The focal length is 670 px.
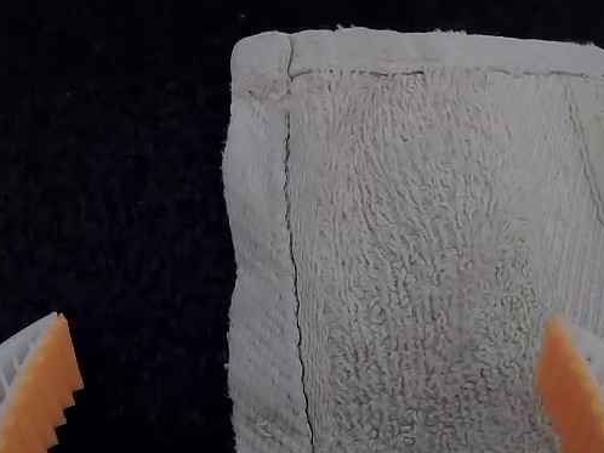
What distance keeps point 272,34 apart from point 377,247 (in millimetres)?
54

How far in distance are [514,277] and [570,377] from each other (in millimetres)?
31

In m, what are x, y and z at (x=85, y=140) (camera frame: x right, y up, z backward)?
(-0.045, 0.018, -0.131)

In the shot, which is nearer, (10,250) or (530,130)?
(10,250)

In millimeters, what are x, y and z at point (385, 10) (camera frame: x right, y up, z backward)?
(20, 51, -151)

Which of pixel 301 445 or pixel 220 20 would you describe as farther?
pixel 220 20

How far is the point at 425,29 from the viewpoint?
5.89 inches

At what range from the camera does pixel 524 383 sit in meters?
0.121

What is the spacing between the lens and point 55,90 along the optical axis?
135 millimetres

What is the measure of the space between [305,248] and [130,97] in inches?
1.95

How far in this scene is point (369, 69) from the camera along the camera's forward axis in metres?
0.143

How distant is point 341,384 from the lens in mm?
118

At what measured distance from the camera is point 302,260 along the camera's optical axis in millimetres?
126

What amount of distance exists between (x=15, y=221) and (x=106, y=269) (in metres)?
0.023

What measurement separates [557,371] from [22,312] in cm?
9.9

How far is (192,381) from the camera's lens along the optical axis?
0.116 metres

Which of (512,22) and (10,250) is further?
(512,22)

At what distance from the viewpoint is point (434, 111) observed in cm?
14.1

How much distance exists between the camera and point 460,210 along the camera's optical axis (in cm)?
13.2

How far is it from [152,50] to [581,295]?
4.21 inches

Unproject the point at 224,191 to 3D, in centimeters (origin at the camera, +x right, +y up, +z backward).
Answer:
(-1.5, 0.7, -13.0)
